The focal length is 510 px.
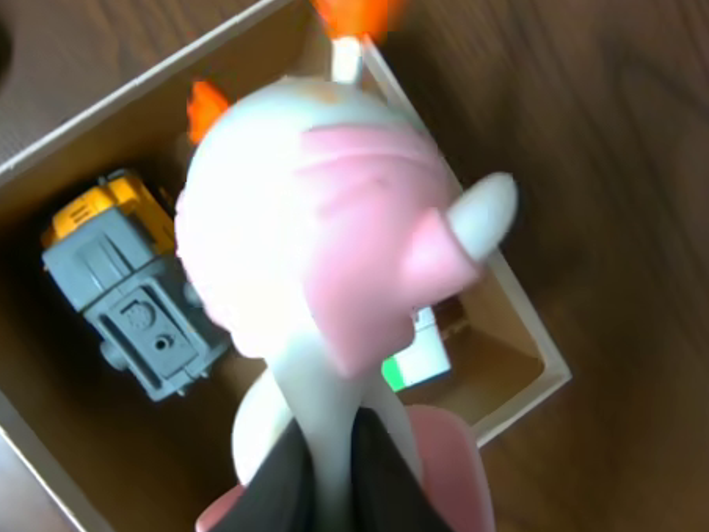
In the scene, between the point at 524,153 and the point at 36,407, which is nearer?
the point at 36,407

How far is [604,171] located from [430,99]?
11.8cm

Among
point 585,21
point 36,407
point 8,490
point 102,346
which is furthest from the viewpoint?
point 585,21

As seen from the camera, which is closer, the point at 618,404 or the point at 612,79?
the point at 612,79

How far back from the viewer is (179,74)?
0.584ft

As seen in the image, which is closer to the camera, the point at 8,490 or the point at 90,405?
the point at 90,405

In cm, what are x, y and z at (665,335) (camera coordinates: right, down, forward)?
(19.9, 4.4, 33.3)

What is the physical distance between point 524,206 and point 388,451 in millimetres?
258

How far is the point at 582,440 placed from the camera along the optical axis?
12.97 inches

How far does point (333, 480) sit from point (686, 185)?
33.5 centimetres

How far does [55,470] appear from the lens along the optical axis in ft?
0.58

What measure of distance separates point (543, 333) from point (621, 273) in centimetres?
14.6

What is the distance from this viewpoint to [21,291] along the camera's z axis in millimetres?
248

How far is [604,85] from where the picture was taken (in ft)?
1.01

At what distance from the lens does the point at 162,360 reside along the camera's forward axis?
0.21 m

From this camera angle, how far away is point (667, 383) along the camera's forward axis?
0.34 meters

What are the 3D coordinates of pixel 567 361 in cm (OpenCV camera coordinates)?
(13.2, 6.0, 32.3)

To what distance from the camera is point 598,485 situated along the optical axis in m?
0.33

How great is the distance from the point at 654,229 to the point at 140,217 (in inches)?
11.86

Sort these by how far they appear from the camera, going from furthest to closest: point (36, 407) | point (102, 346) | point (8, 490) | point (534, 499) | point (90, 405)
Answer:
point (534, 499) > point (8, 490) > point (90, 405) > point (102, 346) > point (36, 407)

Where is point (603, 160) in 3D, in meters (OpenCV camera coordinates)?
(0.151, -0.064, 0.314)

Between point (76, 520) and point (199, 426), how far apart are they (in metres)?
0.11

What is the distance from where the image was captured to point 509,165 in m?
0.30
